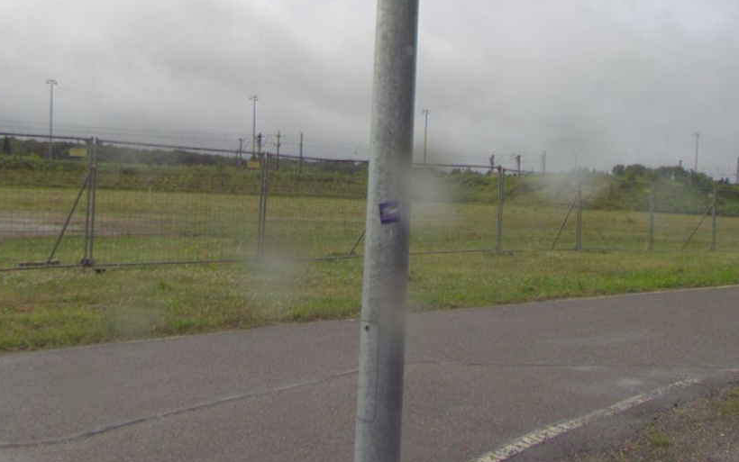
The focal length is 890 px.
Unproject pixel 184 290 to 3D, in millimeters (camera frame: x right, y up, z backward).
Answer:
(-2163, -669, -10278)

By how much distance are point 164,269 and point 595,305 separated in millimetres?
6171

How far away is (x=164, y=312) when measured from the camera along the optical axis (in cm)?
851

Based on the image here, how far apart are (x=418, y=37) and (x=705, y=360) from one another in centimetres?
641

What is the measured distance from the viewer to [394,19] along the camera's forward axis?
320 cm

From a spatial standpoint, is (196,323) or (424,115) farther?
(196,323)

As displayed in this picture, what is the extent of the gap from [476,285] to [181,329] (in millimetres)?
5677

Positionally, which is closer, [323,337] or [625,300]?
[323,337]

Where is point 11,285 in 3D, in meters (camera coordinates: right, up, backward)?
(-4.28, -0.63, -10.37)

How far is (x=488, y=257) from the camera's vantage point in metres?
19.4

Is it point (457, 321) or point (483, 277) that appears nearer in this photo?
point (457, 321)

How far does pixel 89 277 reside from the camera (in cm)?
1175

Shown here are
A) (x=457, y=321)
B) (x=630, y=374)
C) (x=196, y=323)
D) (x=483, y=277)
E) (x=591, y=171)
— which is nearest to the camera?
(x=630, y=374)

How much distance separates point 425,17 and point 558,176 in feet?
64.0

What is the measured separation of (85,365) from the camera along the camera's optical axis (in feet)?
20.8

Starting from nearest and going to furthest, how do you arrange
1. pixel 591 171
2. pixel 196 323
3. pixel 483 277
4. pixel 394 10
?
pixel 394 10 → pixel 196 323 → pixel 483 277 → pixel 591 171

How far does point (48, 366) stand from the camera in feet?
20.3

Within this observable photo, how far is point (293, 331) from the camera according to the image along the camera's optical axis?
834 centimetres

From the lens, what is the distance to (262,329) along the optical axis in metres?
8.32

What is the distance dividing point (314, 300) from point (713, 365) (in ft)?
13.4

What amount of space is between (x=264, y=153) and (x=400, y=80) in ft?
40.7

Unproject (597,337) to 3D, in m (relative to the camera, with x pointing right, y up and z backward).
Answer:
(2.30, -1.04, -9.32)

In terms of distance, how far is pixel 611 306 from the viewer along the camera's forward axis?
38.8ft
